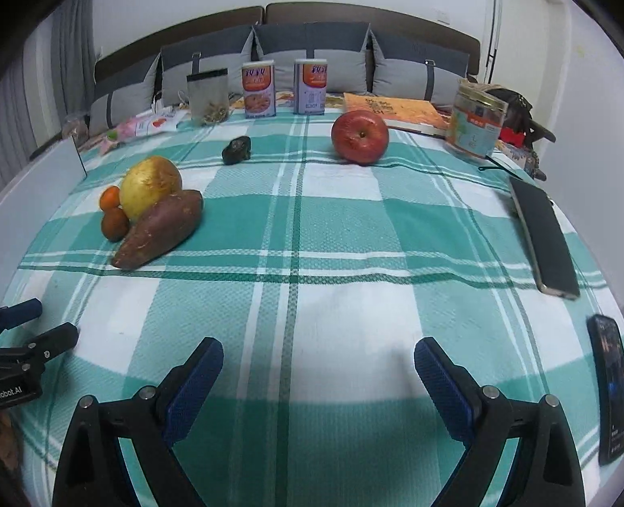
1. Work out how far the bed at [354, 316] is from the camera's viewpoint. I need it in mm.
Maybe 140 mm.
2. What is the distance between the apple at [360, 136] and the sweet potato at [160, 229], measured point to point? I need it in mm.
About 218 mm, straight-line.
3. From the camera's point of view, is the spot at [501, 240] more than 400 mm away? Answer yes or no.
no
